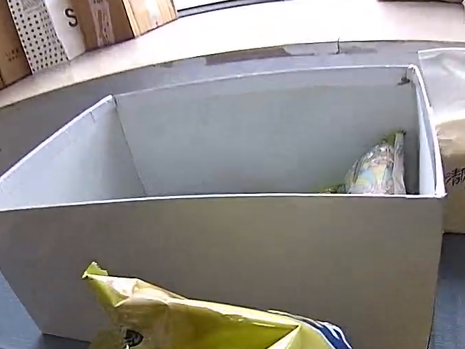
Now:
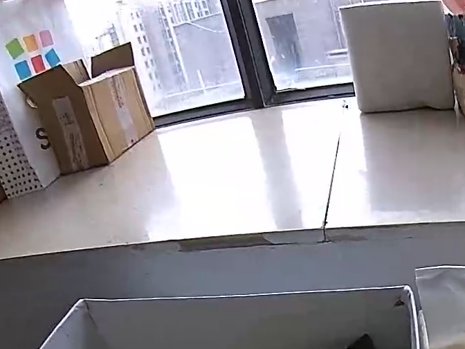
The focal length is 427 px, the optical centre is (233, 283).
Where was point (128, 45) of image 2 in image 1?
out of view
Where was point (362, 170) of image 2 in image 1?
[373, 21]
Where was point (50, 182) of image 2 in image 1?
[76, 56]
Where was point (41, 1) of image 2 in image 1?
out of view
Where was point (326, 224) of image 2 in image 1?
[340, 39]
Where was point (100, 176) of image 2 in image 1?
[126, 47]
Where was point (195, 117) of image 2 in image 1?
[218, 8]
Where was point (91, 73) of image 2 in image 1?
out of view
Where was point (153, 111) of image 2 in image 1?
[177, 3]
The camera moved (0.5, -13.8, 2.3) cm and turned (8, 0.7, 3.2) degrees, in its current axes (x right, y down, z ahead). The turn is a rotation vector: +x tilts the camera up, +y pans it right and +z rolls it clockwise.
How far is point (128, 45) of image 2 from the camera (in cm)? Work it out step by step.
Match in image 1: out of view, so can't triangulate
Depth ≈ 81.8 cm
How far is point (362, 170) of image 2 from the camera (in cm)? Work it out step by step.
Match in image 1: (373, 21)
Lens distortion: too large to triangulate
Depth ≈ 44.3 cm
